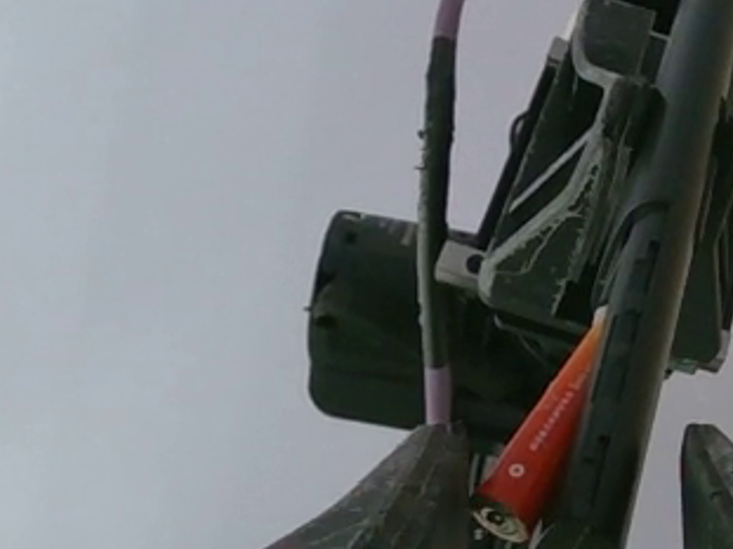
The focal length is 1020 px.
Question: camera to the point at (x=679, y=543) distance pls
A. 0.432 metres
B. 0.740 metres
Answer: B. 0.740 metres

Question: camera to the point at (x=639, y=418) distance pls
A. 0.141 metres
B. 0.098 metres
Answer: A. 0.141 metres

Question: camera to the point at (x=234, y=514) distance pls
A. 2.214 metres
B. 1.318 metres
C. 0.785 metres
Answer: C. 0.785 metres

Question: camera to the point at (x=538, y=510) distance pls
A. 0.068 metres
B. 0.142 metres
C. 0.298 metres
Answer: B. 0.142 metres

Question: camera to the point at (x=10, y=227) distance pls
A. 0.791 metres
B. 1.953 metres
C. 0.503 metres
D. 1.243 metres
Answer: A. 0.791 metres

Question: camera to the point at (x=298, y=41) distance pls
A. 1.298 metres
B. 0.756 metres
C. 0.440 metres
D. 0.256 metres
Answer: B. 0.756 metres

